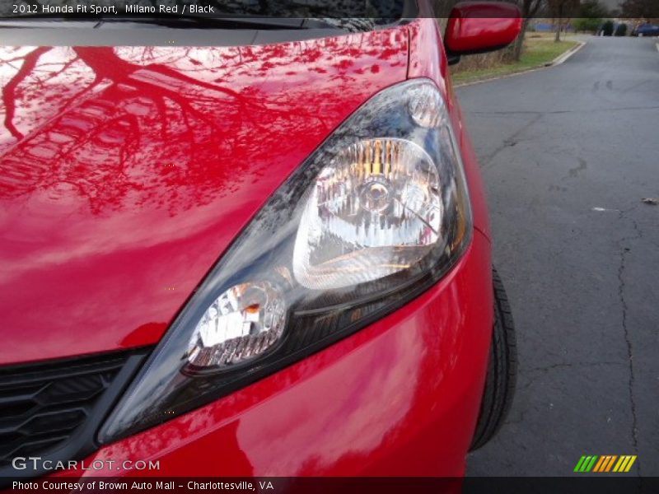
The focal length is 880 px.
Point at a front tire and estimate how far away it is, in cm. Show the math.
Pixel: (498, 370)
Opposite edges: (483, 445), (495, 270)
Apparent size = √((495 − 483)² + (445 − 270)²) = 175 px
Physical size ≈ 34.0 cm
Distance from the camera = focal length × physical size ÷ apparent size = 880 × 34.0 ÷ 175 = 171.0 cm
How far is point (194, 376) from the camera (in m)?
1.22
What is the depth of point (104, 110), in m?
1.46
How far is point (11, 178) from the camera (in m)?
1.33
